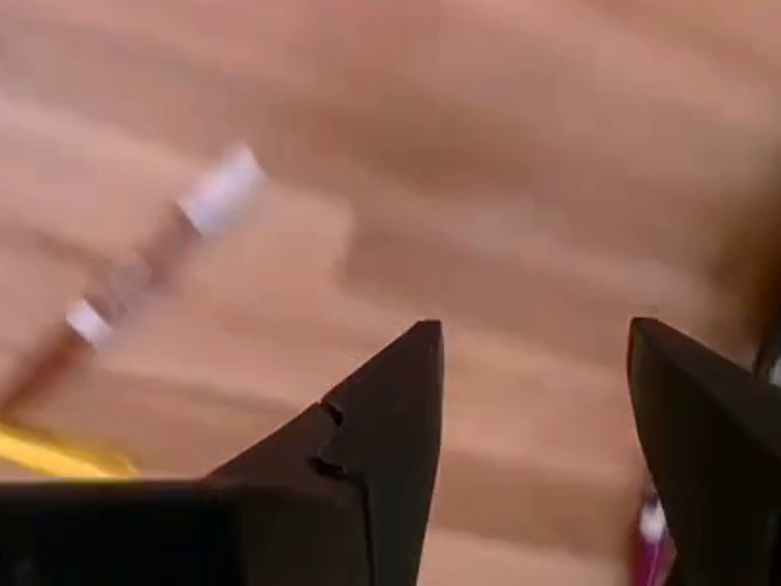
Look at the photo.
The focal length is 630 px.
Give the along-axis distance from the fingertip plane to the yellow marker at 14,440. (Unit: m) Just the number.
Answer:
0.099
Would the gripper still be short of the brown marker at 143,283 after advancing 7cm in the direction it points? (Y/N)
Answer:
Y
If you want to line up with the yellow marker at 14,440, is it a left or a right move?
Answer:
left
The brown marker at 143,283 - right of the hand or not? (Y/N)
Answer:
N
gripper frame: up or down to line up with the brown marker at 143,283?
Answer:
down
